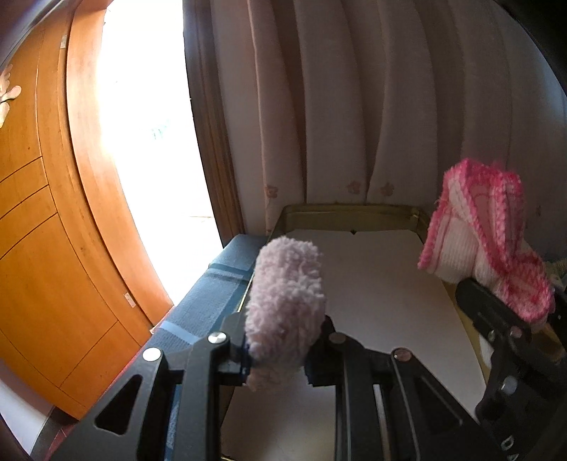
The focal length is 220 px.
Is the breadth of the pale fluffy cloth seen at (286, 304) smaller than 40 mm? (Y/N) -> Y.
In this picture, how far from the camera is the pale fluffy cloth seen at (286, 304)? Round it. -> The depth of the pale fluffy cloth seen at (286, 304) is 7 cm.
